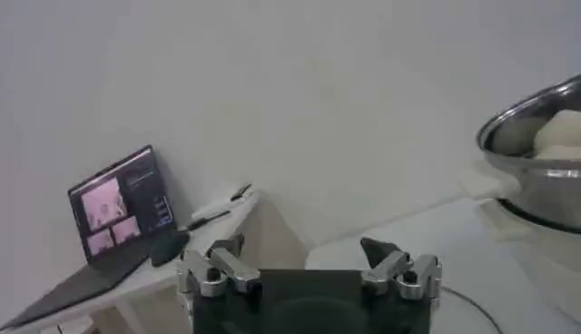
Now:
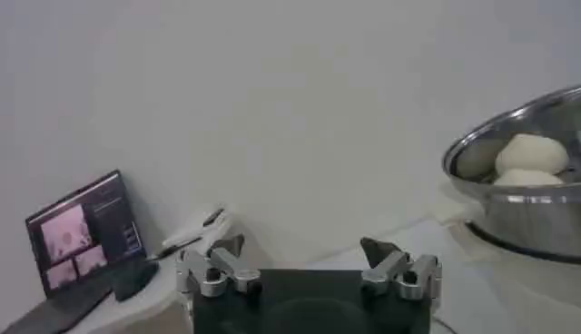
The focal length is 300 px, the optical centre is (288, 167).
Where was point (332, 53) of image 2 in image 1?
[363, 27]
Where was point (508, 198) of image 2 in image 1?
[547, 173]
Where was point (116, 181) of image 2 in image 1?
[149, 156]
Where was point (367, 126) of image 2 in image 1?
[396, 104]
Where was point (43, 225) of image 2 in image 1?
[83, 196]
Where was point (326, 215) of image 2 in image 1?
[351, 193]
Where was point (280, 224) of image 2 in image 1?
[305, 201]
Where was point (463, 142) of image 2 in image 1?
[500, 118]
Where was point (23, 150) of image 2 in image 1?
[64, 125]
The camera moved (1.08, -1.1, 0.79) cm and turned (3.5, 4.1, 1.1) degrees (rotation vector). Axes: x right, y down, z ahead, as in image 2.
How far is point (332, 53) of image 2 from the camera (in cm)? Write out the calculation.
Same point in image 1: (363, 27)
Lens distortion: small
With the camera's turn undone = (363, 27) rotated by (-3.5, -4.1, -1.1) degrees = (337, 49)
Parallax in x = 337 - 332 = 5 px, too small to triangulate
Depth ≈ 67.0 cm
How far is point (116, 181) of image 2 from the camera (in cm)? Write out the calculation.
Same point in image 1: (149, 156)
Lens distortion: small
With the camera's turn undone = (149, 156) rotated by (-3.5, -4.1, -1.1) degrees = (122, 177)
Parallax in x = 122 - 116 = 6 px, too small to triangulate
Depth ≈ 81.5 cm
